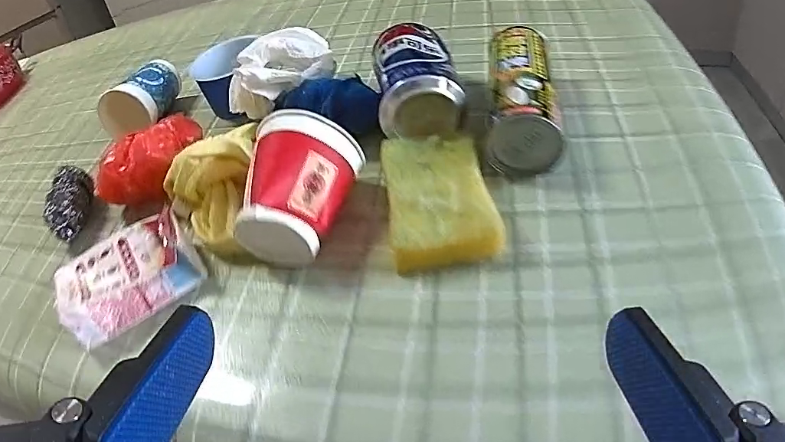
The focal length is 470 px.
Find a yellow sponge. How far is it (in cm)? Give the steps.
Pixel: (443, 215)
Endpoints: (389, 207), (487, 192)
Apparent size = √((487 − 389)² + (207 − 192)²) = 99 px
Physical size ≈ 5.8 cm
Depth = focal length × physical size / apparent size = 470 × 5.8 / 99 = 27.5 cm
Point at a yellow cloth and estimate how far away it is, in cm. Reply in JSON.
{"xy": [205, 177], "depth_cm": 30.4}
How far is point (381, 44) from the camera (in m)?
0.36
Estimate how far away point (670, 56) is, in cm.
39.0
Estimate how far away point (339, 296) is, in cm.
26.2
